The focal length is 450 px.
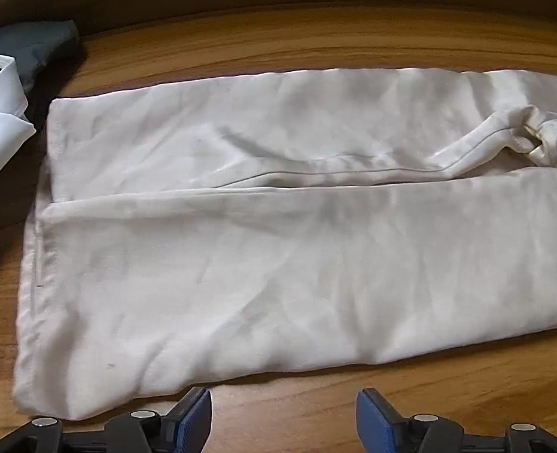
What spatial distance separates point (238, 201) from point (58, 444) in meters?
0.21

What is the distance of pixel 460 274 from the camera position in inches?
9.53

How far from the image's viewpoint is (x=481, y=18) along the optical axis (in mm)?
418

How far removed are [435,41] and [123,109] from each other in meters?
0.28

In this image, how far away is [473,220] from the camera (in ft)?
0.86

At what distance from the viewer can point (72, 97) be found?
0.36 meters

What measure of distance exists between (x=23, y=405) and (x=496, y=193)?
31.6 centimetres

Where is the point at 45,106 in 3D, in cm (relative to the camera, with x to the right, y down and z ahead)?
(-20.8, -11.2, 35.6)

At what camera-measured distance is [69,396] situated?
21.1 centimetres

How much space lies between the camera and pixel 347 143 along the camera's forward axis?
29.9 cm

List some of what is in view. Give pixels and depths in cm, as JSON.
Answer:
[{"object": "cream shirt", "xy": [351, 255], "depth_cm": 25.1}]

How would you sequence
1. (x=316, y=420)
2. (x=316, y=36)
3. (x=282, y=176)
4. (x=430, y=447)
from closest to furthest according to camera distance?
(x=430, y=447)
(x=316, y=420)
(x=282, y=176)
(x=316, y=36)

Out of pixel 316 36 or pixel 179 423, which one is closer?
pixel 179 423

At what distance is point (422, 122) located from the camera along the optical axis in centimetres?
31.1

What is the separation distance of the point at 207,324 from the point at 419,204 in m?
0.14

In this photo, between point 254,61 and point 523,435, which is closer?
point 523,435

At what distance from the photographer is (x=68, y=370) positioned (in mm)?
219

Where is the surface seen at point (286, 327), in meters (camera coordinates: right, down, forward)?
(0.004, 0.051, 0.228)
